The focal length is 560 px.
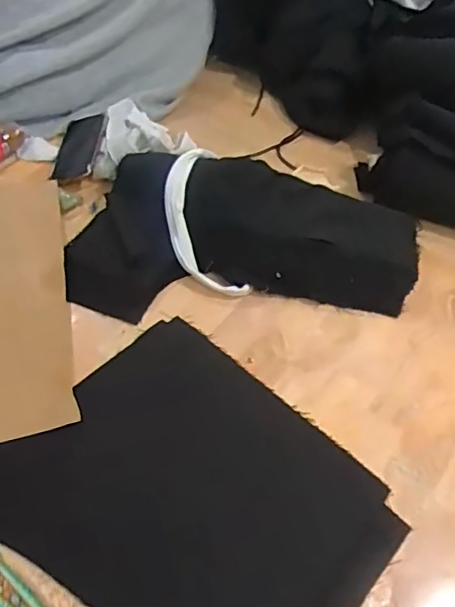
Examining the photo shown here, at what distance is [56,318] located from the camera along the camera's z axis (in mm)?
667

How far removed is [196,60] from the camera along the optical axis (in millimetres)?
1045

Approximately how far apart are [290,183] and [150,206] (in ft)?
0.647

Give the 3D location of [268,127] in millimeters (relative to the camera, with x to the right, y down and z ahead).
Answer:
(74, -318, 1030)

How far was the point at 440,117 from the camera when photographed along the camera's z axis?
2.682 ft

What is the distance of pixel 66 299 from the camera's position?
0.703m

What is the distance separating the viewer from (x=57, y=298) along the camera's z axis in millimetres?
689

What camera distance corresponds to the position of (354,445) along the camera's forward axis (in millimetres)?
593

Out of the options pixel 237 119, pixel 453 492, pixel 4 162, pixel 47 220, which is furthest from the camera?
pixel 237 119

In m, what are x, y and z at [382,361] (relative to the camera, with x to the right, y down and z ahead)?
(0.188, 0.070, 0.675)

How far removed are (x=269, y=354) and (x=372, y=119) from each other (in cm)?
54.2

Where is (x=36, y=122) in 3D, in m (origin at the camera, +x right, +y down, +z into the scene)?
(-0.323, -0.305, 0.955)

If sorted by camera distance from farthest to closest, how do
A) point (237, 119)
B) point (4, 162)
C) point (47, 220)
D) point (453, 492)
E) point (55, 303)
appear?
point (237, 119), point (4, 162), point (47, 220), point (55, 303), point (453, 492)

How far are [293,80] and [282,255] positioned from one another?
41.1cm

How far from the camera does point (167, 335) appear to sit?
673 mm

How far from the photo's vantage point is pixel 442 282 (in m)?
0.767

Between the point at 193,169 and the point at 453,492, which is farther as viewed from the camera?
the point at 193,169

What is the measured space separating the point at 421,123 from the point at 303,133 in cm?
23.6

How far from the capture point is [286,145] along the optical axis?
3.247ft

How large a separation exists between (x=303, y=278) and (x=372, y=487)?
276 mm

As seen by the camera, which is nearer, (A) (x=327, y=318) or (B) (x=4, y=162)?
(A) (x=327, y=318)

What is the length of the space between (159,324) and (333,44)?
0.604 m
